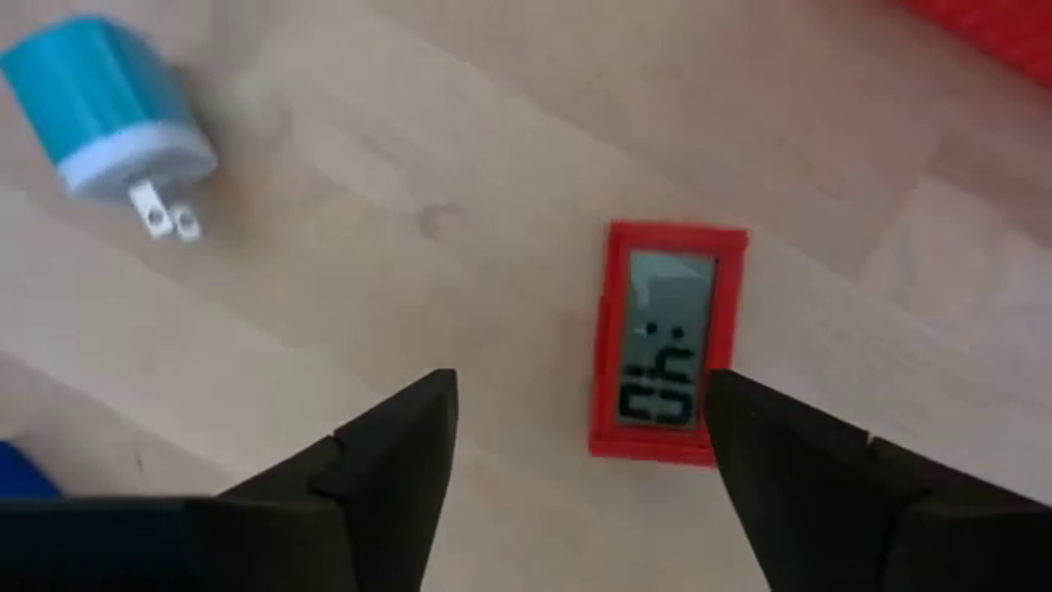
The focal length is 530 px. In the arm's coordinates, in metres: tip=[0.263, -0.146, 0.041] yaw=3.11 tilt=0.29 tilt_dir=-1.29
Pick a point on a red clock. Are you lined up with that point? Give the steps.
Red clock: at (666, 342)
Where the gripper would land: (579, 347)
Error right in the picture: about 0.024 m
Error up in the picture: about 0.004 m
Picture right, in the arm's axes = (cos(yaw), sin(yaw)) = (cos(3.11), sin(3.11)) = (-1.000, 0.032)
Picture up, in the arm's axes = (-sin(yaw), cos(yaw)) = (-0.032, -1.000)
Move = error right * picture right + error up * picture up = 0.024 * (-1.000, 0.032) + 0.004 * (-0.032, -1.000) = (-0.024, -0.003) m
Target = tip + move = (0.263, -0.146) + (-0.024, -0.003) = (0.239, -0.149) m
Length of the move = sqrt((-0.024)^2 + (-0.003)^2) = 0.024 m
Lined up (within 0.02 m)? 0.024 >= 0.02, so no
